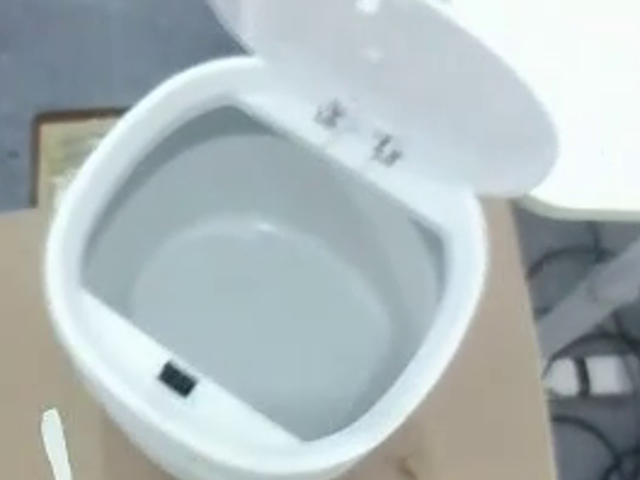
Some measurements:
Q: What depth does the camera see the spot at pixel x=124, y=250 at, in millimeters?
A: Depth: 379 mm.
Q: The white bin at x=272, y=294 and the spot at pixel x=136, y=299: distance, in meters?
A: Just about 0.064 m.
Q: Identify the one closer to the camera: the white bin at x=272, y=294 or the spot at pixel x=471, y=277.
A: Pretty sure it's the spot at pixel x=471, y=277.
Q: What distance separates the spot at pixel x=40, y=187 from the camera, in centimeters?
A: The depth is 116.3 cm.
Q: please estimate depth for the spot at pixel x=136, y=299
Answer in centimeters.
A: Maybe 40.7 cm.
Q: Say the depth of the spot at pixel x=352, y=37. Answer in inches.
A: Close to 9.3 in.
